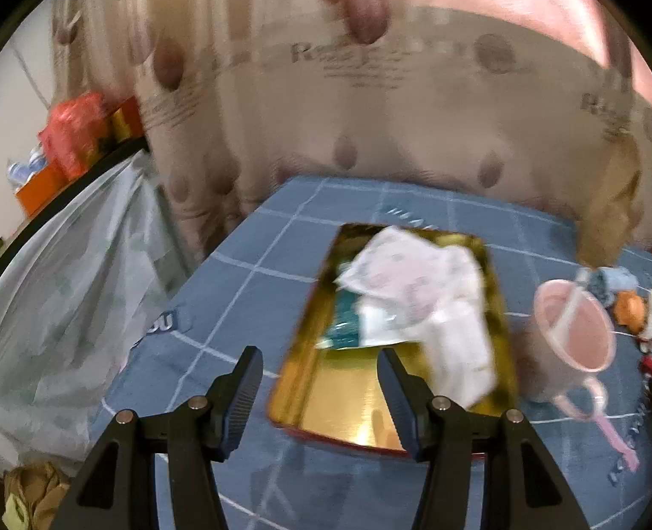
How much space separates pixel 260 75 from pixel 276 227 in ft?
1.049

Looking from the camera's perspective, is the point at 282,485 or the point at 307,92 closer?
the point at 282,485

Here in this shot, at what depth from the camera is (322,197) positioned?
46.4 cm

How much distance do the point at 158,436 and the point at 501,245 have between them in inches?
16.53

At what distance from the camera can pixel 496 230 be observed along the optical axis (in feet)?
1.153

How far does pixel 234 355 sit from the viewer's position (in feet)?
0.782

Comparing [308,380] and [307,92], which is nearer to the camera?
[308,380]

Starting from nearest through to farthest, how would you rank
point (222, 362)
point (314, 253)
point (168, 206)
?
point (222, 362), point (314, 253), point (168, 206)

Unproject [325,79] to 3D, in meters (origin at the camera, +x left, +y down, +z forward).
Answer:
(-0.002, -0.340, 0.390)

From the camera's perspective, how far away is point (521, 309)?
238 mm

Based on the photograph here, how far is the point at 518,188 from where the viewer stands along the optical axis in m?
0.400

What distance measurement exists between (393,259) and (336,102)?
13.87 inches

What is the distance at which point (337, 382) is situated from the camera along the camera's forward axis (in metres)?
0.207

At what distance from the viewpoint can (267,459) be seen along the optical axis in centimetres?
15.9

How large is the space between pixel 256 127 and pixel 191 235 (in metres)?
0.317

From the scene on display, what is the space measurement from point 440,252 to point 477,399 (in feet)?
0.444

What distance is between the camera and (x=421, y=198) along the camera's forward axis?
1.429 feet

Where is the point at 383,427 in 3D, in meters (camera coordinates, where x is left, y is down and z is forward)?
(-0.046, 0.127, 0.173)

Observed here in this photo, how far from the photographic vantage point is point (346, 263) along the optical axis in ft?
0.915

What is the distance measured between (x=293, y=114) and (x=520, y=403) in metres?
0.572

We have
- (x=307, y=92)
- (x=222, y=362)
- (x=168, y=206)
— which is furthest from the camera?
(x=168, y=206)

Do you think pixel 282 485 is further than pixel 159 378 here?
No

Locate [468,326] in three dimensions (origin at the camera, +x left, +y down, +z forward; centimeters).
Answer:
(-10.4, 4.3, 16.7)
